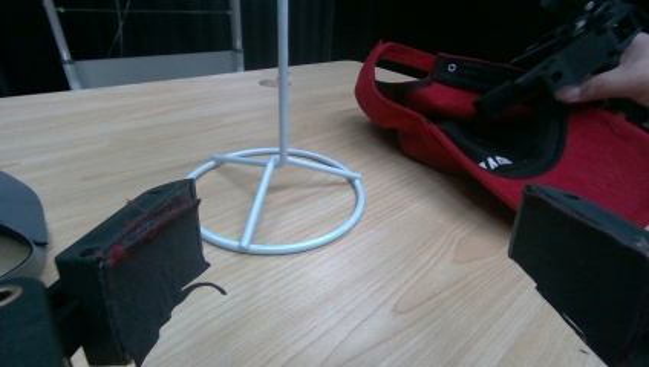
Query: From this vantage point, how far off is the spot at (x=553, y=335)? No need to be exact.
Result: 7 in
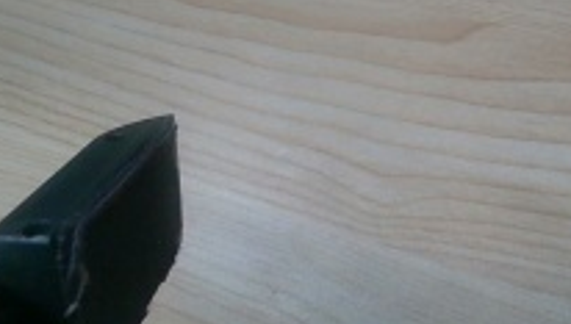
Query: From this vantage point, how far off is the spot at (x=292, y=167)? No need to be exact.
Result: 6 in
